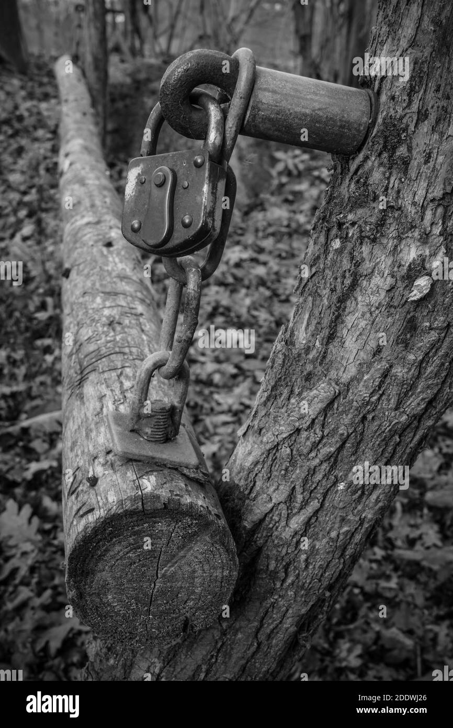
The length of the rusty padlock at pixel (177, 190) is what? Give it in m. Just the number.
0.116

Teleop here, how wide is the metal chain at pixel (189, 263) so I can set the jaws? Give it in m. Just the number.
0.041

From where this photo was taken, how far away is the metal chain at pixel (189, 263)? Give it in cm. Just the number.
57.1

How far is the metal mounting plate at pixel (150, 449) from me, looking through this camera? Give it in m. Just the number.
0.613

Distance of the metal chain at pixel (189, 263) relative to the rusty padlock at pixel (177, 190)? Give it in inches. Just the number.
2.3

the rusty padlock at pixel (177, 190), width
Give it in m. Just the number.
0.068

